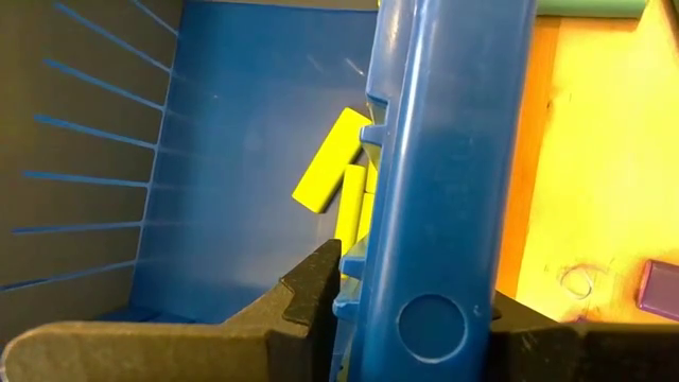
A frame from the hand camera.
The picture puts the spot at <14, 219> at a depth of 213 millimeters.
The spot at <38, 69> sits 212 millimeters from the camera.
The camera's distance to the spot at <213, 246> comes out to 302 millimeters.
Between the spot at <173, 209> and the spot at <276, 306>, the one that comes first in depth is the spot at <276, 306>.
